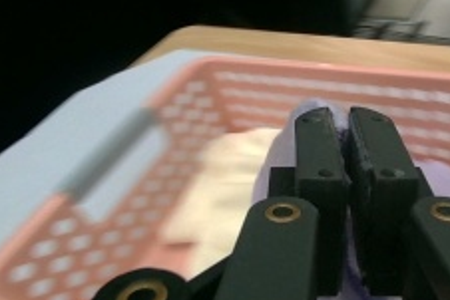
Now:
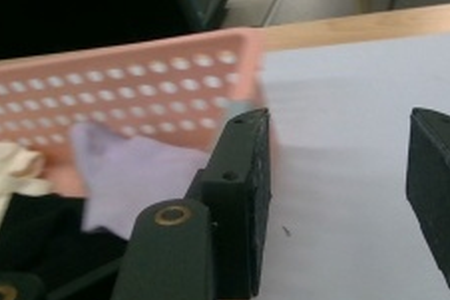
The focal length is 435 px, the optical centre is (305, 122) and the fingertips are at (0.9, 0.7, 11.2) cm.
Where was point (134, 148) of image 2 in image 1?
[431, 171]
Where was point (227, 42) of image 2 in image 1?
out of view
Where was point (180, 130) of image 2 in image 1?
out of view
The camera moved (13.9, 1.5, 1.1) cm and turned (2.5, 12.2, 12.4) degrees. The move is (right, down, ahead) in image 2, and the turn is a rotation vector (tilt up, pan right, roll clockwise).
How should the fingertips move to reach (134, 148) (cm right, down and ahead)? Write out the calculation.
Same point in image 1: (431, 171)
Lens distortion: small
Without the rotation = (431, 171) rotated by (-2.5, -12.2, -12.4) degrees = (345, 170)
Shift in x = 345 − 134 = 211 px
Pixels from centre = 345 − 305 = 40 px
Depth = (focal length × move right − pixels from centre × move ahead) ÷ shift = (435 × 13.9 − 40 × 1.1) ÷ 211 = (6046.5 − 44) ÷ 211 = 6002.5 ÷ 211 = 28.4 cm
Right of the camera = (x − centre x) × depth ÷ focal length = (134 − 305) × 28.4 ÷ 435 = -11.2 cm
Down from the camera = (y − centre y) × depth ÷ focal length = (148 − 122) × 28.4 ÷ 435 = 1.7 cm
From the fingertips = (right, down, depth) − fingertips = (-11.2, 1.7, 28.4) − (0.9, 0.7, 11.2) = (-12.1, 1.0, 17.2) cm
Is that point where the fingertips would close? no
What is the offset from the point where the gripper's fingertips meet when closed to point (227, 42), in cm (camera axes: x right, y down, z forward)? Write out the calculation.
Same point in image 1: out of view, so can't triangulate
Depth by eye ≈ 24.4 cm
Right of the camera = (x − centre x) × depth ÷ focal length = (227 − 305) × 24.4 ÷ 435 = -4.4 cm
Down from the camera = (y − centre y) × depth ÷ focal length = (42 − 122) × 24.4 ÷ 435 = -4.5 cm
From the fingertips = (right, down, depth) − fingertips = (-4.4, -4.5, 24.4) − (0.9, 0.7, 11.2) = (-5.3, -5.2, 13.2) cm
Is that point where the fingertips would close? no
